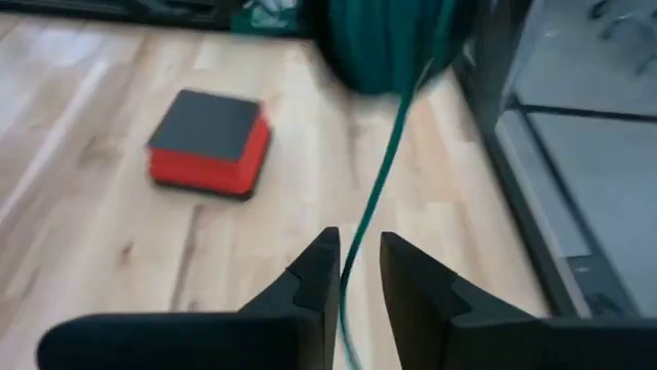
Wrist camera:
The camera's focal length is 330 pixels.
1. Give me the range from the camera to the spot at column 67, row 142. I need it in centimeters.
37.6cm
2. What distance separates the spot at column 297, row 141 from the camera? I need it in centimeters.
42.0cm
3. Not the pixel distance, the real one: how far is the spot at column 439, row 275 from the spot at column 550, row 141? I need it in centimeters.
195.1cm
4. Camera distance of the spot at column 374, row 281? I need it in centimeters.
32.6cm
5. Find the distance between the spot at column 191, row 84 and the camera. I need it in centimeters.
45.8cm
